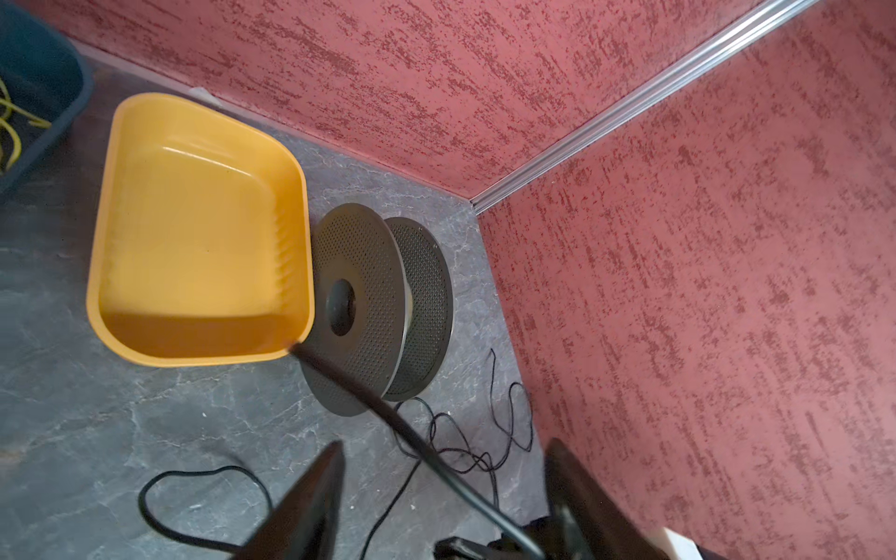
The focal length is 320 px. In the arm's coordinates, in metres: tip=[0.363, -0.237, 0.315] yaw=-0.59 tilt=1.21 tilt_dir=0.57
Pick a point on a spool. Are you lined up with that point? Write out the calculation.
Spool: at (358, 300)
Where the gripper would land, going straight down: (179, 485)
Error right in the image ≈ 0.063 m
Error up in the image ≈ 0.140 m
Image right, in the arm's axes = (cos(yaw), sin(yaw)) = (cos(-0.59), sin(-0.59)) = (0.831, -0.556)
Image up, in the arm's axes = (-sin(yaw), cos(yaw)) = (0.556, 0.831)
Move = error right × image right + error up × image up = 0.063 × (0.831, -0.556) + 0.140 × (0.556, 0.831) = (0.130, 0.081) m
Target = tip + move = (0.363, -0.237) + (0.130, 0.081) = (0.493, -0.156) m
Distance to move = √(0.130² + 0.081²) = 0.153 m
Lined up (within 0.02 m)? 0.153 ≥ 0.02, so no
